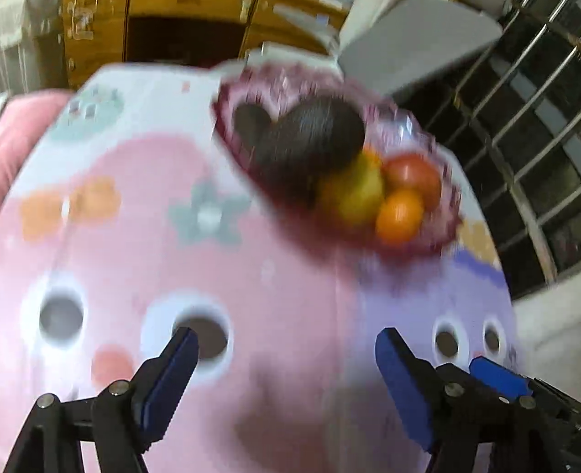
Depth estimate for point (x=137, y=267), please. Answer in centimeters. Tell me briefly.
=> Seen from the camera, point (x=137, y=267) lies at a depth of 19cm.
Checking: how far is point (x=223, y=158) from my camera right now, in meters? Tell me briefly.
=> The distance between the lens and point (x=223, y=158) is 0.28m.
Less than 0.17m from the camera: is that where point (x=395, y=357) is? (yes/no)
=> Yes
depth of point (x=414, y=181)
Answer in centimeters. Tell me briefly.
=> Measured from the camera, point (x=414, y=181) is 24cm away.
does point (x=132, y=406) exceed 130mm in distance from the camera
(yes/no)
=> No
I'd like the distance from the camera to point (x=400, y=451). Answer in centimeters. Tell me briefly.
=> From where the picture was taken, point (x=400, y=451) is about 18cm away.
